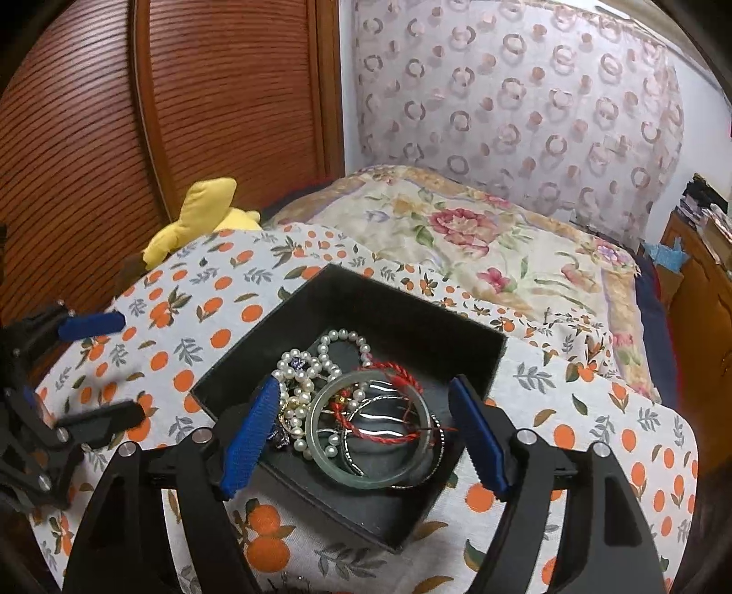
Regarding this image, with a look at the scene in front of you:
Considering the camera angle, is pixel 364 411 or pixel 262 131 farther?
pixel 262 131

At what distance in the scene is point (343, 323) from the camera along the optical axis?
218mm

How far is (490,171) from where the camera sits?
63.13 inches

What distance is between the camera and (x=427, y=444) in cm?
14.5

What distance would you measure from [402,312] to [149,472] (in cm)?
16.1

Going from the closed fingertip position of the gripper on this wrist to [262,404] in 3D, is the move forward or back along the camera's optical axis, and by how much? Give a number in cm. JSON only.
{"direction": "back", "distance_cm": 3.3}

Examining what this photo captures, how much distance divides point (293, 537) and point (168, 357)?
7.31 inches

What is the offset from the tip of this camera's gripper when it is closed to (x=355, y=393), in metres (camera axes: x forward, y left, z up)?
(0.038, 0.007, -0.015)

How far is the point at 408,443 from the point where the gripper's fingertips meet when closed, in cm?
6.1

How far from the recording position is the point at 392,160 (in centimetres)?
192.5

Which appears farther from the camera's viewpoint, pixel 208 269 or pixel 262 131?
pixel 262 131

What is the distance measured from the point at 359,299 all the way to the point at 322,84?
117.4 cm

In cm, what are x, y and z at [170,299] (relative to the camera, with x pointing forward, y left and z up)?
(26.2, 21.7, 1.0)

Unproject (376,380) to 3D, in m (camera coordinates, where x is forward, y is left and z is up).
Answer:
(0.168, -0.008, -0.044)

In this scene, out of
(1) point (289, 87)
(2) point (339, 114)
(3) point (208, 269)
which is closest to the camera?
(3) point (208, 269)

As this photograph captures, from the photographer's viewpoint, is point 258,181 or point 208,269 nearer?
point 208,269

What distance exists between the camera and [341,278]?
0.640ft

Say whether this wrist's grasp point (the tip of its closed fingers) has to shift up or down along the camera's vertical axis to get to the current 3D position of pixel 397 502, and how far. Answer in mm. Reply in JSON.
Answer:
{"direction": "down", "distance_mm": 76}

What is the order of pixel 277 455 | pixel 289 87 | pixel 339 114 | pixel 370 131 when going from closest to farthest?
pixel 277 455 < pixel 289 87 < pixel 339 114 < pixel 370 131

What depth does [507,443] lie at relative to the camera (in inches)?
2.75

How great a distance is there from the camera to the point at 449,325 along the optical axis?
164 millimetres

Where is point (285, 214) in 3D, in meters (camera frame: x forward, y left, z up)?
(0.890, 0.267, 0.317)

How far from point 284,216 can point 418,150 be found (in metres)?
1.385

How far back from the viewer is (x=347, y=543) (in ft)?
0.385

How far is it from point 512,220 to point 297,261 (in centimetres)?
97.9

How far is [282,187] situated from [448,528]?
1.144 meters

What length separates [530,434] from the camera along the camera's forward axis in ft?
0.227
